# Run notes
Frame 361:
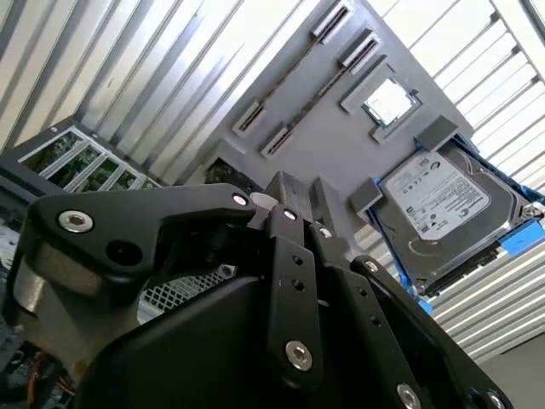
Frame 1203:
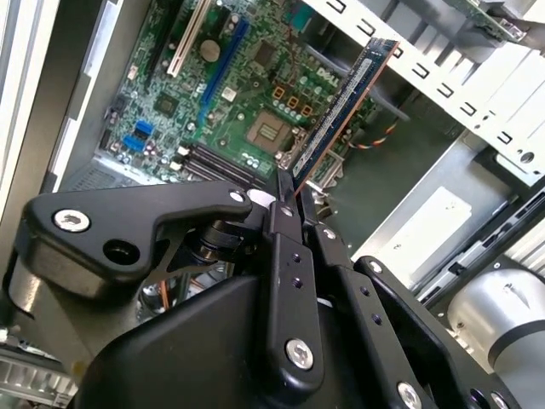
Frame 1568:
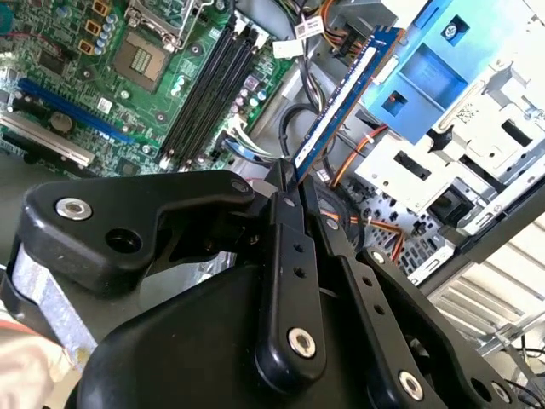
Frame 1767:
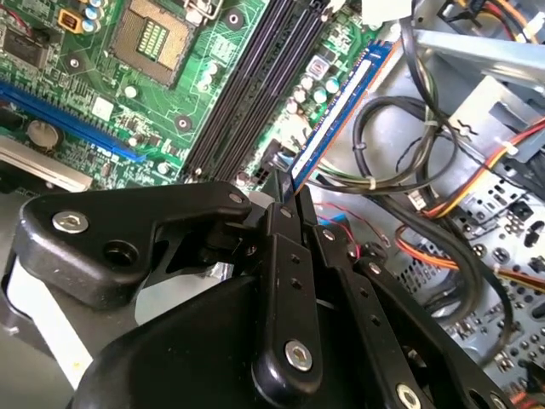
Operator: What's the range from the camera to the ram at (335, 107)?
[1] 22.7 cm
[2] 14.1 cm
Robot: 2
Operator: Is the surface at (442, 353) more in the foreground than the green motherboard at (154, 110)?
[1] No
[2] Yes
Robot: 2
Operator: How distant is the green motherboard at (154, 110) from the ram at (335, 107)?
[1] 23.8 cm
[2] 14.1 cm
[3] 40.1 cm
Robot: 2
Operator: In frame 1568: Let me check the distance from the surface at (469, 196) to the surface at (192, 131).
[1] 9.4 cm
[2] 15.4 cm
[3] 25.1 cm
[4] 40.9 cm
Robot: 3
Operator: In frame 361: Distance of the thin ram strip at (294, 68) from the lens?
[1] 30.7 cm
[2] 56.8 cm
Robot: 1
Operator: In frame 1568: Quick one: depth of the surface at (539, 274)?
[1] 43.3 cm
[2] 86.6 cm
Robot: 1
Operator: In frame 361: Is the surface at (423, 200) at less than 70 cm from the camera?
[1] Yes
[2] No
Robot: 1
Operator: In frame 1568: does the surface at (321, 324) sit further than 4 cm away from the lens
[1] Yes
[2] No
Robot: 1
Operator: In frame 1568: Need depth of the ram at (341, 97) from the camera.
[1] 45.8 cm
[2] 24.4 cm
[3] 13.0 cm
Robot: 3
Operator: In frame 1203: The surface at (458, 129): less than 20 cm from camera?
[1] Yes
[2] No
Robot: 2
